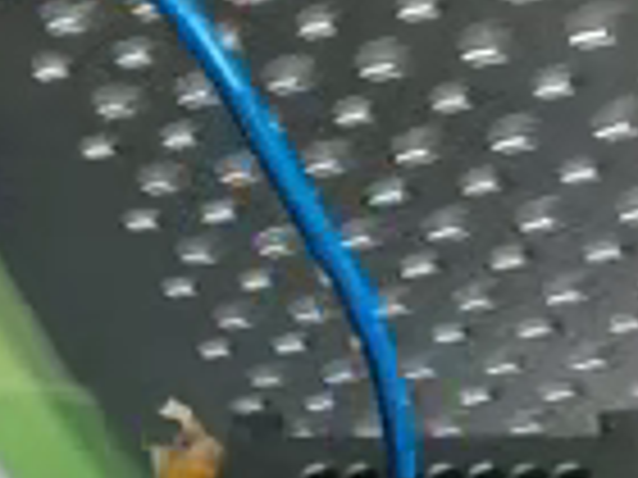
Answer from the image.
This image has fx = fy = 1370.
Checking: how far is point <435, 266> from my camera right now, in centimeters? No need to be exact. 29
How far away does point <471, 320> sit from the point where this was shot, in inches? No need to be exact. 12
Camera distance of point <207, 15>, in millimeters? 261
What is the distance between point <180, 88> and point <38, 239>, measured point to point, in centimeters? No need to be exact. 7
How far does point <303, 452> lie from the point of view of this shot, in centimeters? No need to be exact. 13
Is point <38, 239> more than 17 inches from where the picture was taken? Nope.
